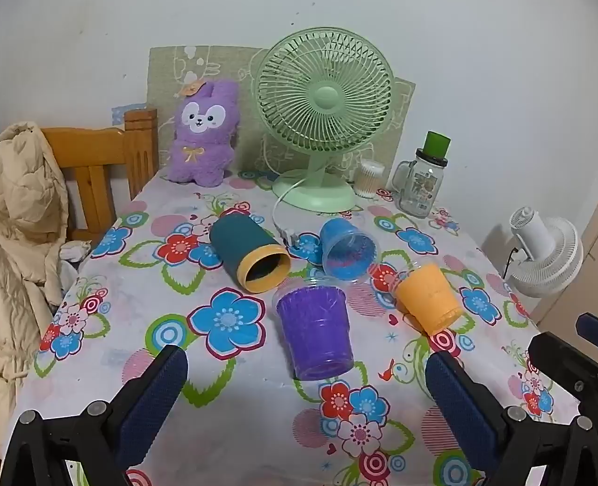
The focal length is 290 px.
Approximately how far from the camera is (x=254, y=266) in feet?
1.198

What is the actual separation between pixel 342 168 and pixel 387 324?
44.6 centimetres

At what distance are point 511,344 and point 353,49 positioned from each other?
0.492 m

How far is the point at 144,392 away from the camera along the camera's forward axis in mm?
73

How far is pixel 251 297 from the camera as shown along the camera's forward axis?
1.083ft

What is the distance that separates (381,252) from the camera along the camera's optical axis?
1.492 ft

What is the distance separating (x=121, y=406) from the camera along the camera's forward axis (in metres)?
0.064

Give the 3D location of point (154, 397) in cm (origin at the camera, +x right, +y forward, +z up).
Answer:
(-4.9, 7.8, -5.1)

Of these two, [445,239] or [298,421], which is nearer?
[298,421]

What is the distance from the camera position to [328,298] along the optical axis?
254 millimetres

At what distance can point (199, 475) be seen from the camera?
0.157m

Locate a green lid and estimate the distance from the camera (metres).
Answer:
[436,145], 0.520 metres

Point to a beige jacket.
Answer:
[2,266]

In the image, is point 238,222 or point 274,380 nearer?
point 274,380

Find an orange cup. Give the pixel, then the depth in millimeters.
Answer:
(430, 297), 302 millimeters

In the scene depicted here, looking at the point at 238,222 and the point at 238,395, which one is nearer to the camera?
the point at 238,395

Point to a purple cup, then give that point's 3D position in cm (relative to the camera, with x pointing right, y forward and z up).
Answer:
(315, 332), at (1.4, 23.6, -7.6)

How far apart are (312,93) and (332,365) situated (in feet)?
1.169

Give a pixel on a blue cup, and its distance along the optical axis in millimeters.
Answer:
(348, 250), 391 millimeters

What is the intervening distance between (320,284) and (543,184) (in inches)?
37.35

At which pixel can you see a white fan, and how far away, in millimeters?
(544, 250), 618 millimeters

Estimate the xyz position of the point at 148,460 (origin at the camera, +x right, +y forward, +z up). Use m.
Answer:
(-0.122, 0.156, -0.169)

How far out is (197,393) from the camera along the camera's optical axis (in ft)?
0.719
